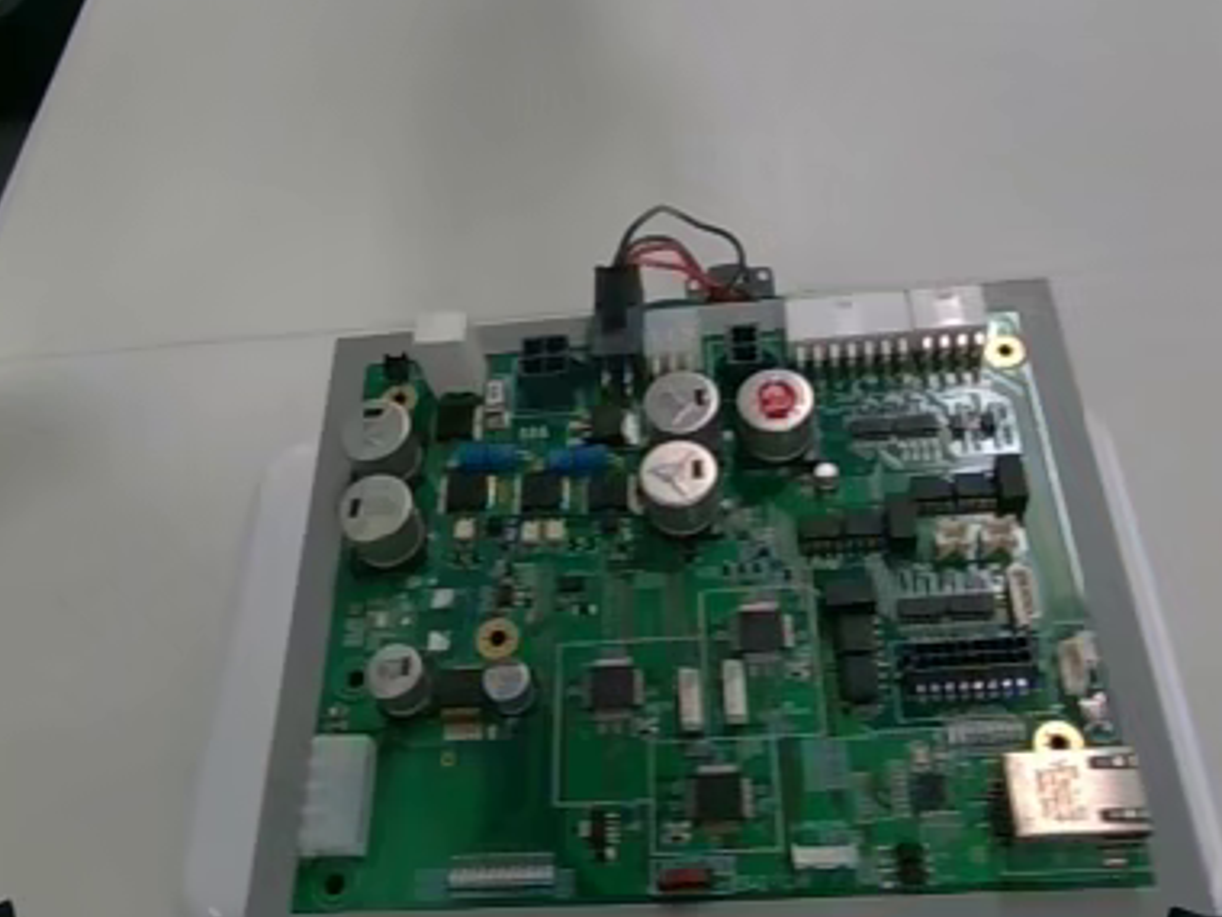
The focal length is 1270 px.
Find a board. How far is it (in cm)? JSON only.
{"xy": [869, 654], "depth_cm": 27.0}
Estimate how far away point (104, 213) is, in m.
0.617
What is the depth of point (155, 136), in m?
0.650
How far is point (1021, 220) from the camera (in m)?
0.529
